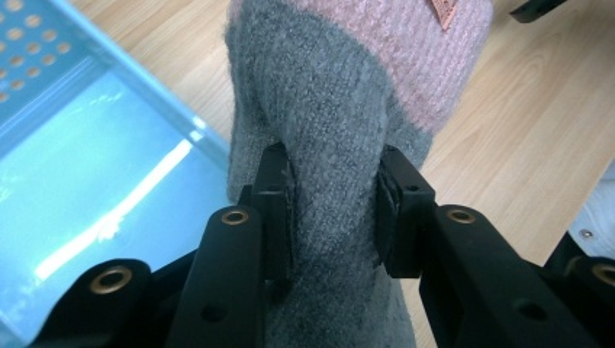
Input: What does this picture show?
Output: A black two-fingered gripper is holding a piece of knitted fabric above a wood-grain surface, next to a shiny plastic container.
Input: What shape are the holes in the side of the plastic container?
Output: The holes are round.
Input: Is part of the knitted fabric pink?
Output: Yes, part of it is pink.
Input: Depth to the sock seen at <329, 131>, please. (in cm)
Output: 9.0
